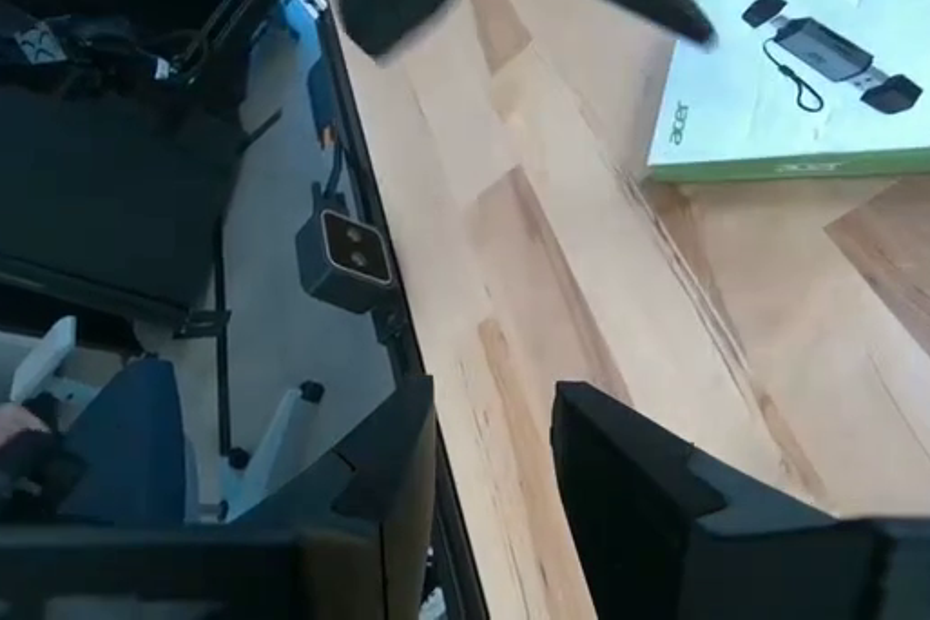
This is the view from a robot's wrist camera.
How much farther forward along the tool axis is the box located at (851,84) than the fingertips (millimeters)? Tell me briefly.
The box located at (851,84) is 116 millimeters ahead.
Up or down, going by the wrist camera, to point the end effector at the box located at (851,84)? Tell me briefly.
Looks like up.
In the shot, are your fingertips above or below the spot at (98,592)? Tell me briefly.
The fingertips appear above the spot at (98,592) in the shot.
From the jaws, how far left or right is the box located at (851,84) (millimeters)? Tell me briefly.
My estimate is 128 millimeters to the right.
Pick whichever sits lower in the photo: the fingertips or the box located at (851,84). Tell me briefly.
The fingertips are lower in the photo.
